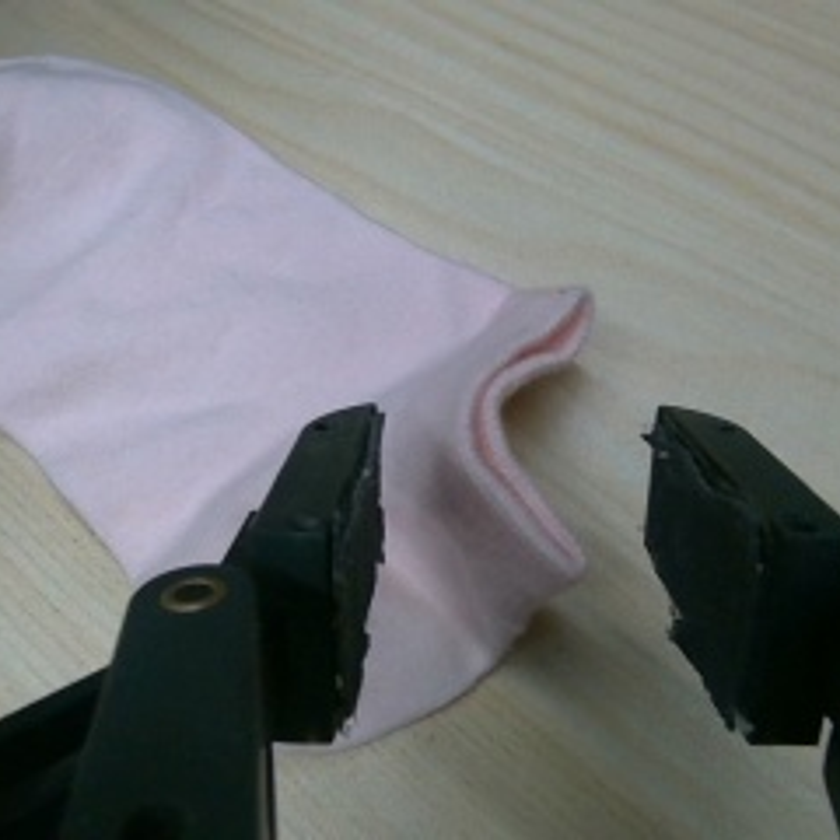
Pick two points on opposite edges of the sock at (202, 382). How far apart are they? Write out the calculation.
True size ≈ 7.9 cm
Opposite edges: (99, 529), (332, 201)
Size in the image = √((332 - 99)² + (529 - 201)²) = 402 px
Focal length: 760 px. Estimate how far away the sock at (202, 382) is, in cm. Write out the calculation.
Depth = focal length · true size / size in the image = 760 · 7.9 / 402 = 14.9 cm
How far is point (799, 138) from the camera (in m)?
0.16
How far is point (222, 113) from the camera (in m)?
0.17
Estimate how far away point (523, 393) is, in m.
0.14
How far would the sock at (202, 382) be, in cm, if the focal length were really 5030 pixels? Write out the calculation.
Depth = focal length · true size / size in the image = 5030 · 7.9 / 402 = 98.8 cm
